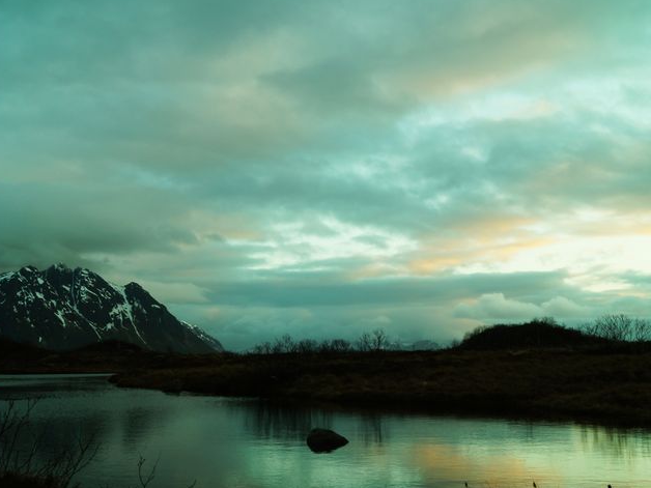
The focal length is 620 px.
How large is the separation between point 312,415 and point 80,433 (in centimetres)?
1893

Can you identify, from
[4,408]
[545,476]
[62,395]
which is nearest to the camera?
[545,476]

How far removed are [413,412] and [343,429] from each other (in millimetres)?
11826

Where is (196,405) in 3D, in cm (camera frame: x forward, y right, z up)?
(6443, -1346, -1699)

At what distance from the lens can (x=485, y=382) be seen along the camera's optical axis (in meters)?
66.3

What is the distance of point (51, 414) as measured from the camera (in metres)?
51.8

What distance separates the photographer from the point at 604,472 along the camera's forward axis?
26.2 metres

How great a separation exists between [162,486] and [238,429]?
63.4 feet

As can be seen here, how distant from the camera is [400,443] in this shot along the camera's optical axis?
116 ft

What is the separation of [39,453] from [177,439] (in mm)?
8846

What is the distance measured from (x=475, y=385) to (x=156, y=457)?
138 feet

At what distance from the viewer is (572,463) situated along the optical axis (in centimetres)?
2848

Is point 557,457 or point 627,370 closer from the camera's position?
point 557,457

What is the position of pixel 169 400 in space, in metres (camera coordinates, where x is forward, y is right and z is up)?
(72.39, -18.27, -18.46)

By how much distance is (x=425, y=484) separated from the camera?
2442 centimetres

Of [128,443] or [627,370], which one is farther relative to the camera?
[627,370]

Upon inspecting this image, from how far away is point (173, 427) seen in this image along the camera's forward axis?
45.2 metres

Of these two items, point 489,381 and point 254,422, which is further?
point 489,381

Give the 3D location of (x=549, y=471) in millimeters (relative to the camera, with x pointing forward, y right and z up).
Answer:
(26593, 9842, -10027)

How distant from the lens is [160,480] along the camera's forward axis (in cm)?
2575

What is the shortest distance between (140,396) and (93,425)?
36.1 meters

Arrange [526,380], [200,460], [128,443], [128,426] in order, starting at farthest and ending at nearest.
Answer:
1. [526,380]
2. [128,426]
3. [128,443]
4. [200,460]

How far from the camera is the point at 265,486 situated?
24.5 metres
